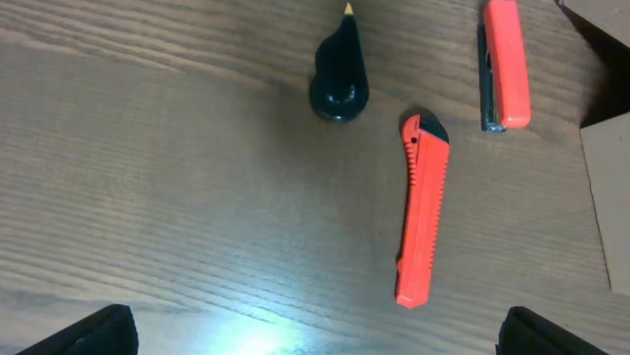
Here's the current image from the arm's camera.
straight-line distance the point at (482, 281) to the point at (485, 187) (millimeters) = 75
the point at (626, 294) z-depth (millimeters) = 309
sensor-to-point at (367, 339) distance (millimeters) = 305
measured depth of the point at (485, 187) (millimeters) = 321
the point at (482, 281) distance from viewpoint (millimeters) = 313
